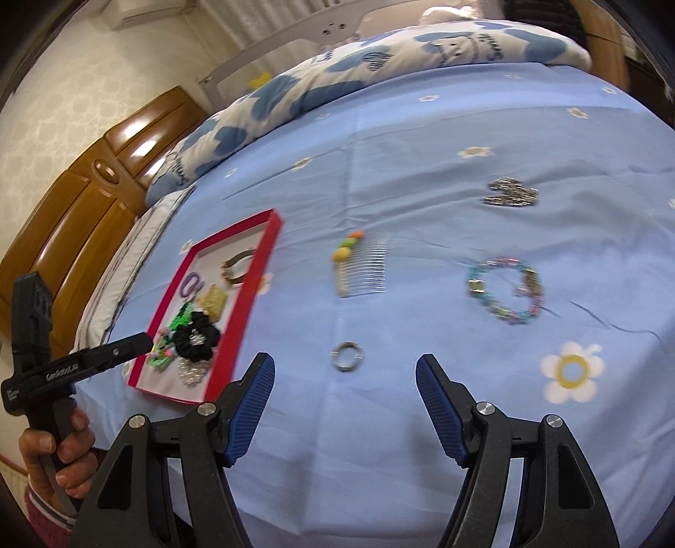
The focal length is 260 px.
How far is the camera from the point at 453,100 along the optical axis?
0.419 meters

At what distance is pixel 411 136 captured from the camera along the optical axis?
37.4 centimetres

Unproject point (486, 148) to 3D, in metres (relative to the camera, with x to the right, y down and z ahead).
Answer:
(0.202, -0.200, 0.286)

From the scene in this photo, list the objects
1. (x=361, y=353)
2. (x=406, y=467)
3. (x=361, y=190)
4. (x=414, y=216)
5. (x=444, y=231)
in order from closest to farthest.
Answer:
1. (x=406, y=467)
2. (x=361, y=353)
3. (x=444, y=231)
4. (x=414, y=216)
5. (x=361, y=190)

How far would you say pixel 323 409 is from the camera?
180mm

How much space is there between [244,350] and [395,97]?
68.6 cm

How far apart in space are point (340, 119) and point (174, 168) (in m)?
0.758

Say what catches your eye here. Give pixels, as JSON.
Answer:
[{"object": "wooden headboard", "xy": [85, 210]}, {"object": "small metal ring", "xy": [346, 356]}]

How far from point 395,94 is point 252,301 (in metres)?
0.668

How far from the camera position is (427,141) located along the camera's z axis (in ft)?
1.142

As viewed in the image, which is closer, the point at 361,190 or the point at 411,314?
the point at 411,314

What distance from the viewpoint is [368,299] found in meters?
0.229

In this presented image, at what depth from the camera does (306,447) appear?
163mm

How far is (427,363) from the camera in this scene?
106 millimetres

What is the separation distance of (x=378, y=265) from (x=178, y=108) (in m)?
1.826

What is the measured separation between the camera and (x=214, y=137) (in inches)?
31.07

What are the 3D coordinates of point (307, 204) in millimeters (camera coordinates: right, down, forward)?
(-54, -129, 375)

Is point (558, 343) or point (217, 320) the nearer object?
point (558, 343)
